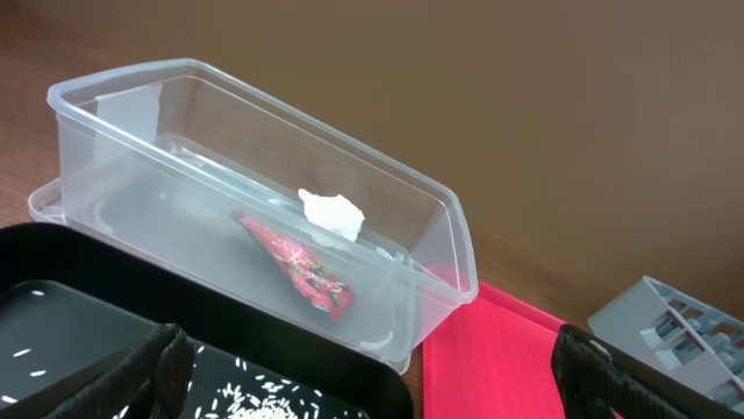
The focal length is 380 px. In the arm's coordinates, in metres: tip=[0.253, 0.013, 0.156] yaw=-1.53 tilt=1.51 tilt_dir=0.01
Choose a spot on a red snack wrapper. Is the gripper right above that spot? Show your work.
Red snack wrapper: at (321, 289)
Where the gripper would land: below the picture
Error right in the picture ≈ 0.018 m
Error up in the picture ≈ 0.148 m
Picture right, in the arm's axes = (cos(yaw), sin(yaw)) = (cos(-1.53), sin(-1.53)) = (0.041, -0.999)
Picture up, in the arm's axes = (-sin(yaw), cos(yaw)) = (0.999, 0.041)
Move = error right × picture right + error up × picture up = 0.018 × (0.041, -0.999) + 0.148 × (0.999, 0.041) = (0.149, -0.012) m
New position = tip + move = (0.253, 0.013) + (0.149, -0.012) = (0.402, 0.001) m
Distance to move = √(0.149² + (-0.012)²) = 0.149 m
Lined up (within 0.02 m)? 0.149 ≥ 0.02, so no
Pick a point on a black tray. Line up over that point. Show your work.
Black tray: at (112, 295)
Where the gripper would land: below the picture
Error right in the picture ≈ -0.109 m
Error up in the picture ≈ 0.118 m
Picture right, in the arm's axes = (cos(yaw), sin(yaw)) = (cos(-1.53), sin(-1.53)) = (0.041, -0.999)
Picture up, in the arm's axes = (-sin(yaw), cos(yaw)) = (0.999, 0.041)
Move = error right × picture right + error up × picture up = -0.109 × (0.041, -0.999) + 0.118 × (0.999, 0.041) = (0.113, 0.114) m
New position = tip + move = (0.253, 0.013) + (0.113, 0.114) = (0.366, 0.127) m
Distance to move = √(0.113² + 0.114²) = 0.161 m
Lined up to begin with (within 0.02 m)? 0.161 ≥ 0.02, so no
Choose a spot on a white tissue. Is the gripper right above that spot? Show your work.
White tissue: at (331, 213)
Where the gripper would land: below the picture
Error right in the picture ≈ 0.017 m
Error up in the picture ≈ 0.259 m
Picture right, in the arm's axes = (cos(yaw), sin(yaw)) = (cos(-1.53), sin(-1.53)) = (0.041, -0.999)
Picture up, in the arm's axes = (-sin(yaw), cos(yaw)) = (0.999, 0.041)
Move = error right × picture right + error up × picture up = 0.017 × (0.041, -0.999) + 0.259 × (0.999, 0.041) = (0.259, -0.006) m
New position = tip + move = (0.253, 0.013) + (0.259, -0.006) = (0.512, 0.007) m
Distance to move = √(0.259² + (-0.006)²) = 0.259 m
Lined up (within 0.02 m)? 0.259 ≥ 0.02, so no
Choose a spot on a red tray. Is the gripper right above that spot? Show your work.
Red tray: at (489, 382)
Where the gripper would land: below the picture
Error right in the picture ≈ 0.206 m
Error up in the picture ≈ 0.157 m
Picture right, in the arm's axes = (cos(yaw), sin(yaw)) = (cos(-1.53), sin(-1.53)) = (0.041, -0.999)
Picture up, in the arm's axes = (-sin(yaw), cos(yaw)) = (0.999, 0.041)
Move = error right × picture right + error up × picture up = 0.206 × (0.041, -0.999) + 0.157 × (0.999, 0.041) = (0.165, -0.199) m
New position = tip + move = (0.253, 0.013) + (0.165, -0.199) = (0.418, -0.186) m
Distance to move = √(0.165² + (-0.199)²) = 0.259 m
Lined up (within 0.02 m)? 0.259 ≥ 0.02, so no
